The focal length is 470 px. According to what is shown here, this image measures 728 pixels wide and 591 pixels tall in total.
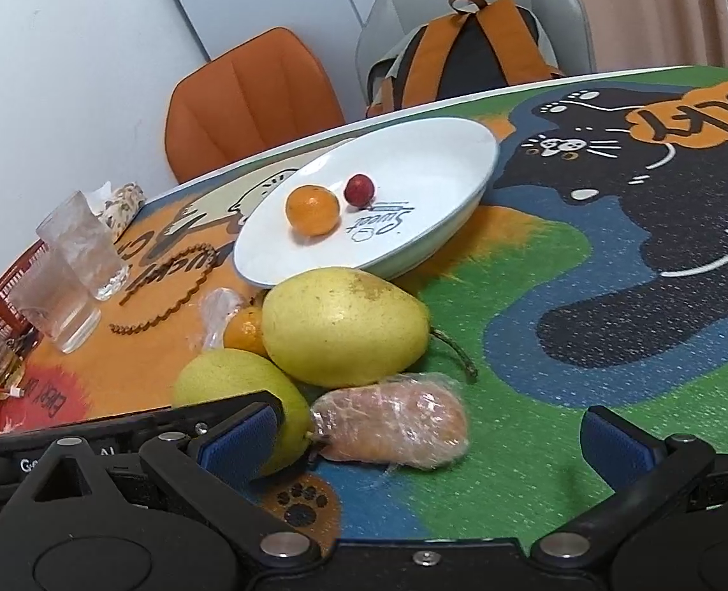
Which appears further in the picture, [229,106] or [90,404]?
[229,106]

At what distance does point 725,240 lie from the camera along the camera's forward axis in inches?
7.84

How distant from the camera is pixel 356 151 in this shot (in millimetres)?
406

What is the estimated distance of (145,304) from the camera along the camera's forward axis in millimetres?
461

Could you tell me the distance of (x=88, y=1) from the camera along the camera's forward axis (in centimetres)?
89.8

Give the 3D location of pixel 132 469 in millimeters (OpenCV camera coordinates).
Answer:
(-47, 34, 83)

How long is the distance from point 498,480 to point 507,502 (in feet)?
0.036

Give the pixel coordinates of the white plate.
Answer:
(451, 192)

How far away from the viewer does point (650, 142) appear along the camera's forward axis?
0.292m

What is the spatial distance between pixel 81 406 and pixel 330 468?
29.3 cm

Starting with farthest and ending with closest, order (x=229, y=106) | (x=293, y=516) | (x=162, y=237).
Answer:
(x=229, y=106), (x=162, y=237), (x=293, y=516)

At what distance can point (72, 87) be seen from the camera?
0.902 meters

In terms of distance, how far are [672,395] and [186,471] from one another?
17.7 cm

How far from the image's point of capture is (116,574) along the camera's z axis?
47 millimetres

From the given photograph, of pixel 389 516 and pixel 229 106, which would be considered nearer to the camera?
pixel 389 516

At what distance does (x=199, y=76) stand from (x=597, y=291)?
1.248 meters

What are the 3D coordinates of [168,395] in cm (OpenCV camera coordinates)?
(-14.3, 7.1, 32.0)

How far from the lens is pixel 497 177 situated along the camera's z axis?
0.340 metres
